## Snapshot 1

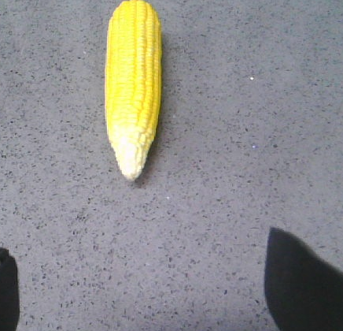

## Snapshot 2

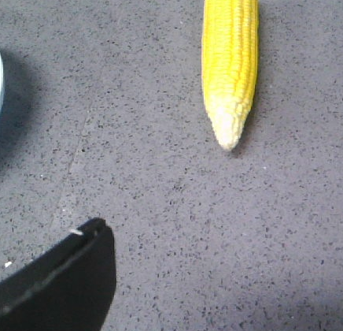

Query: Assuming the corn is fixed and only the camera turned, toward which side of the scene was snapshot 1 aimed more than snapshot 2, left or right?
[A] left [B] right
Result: B
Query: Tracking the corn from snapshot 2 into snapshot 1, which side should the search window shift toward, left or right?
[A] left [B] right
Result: A
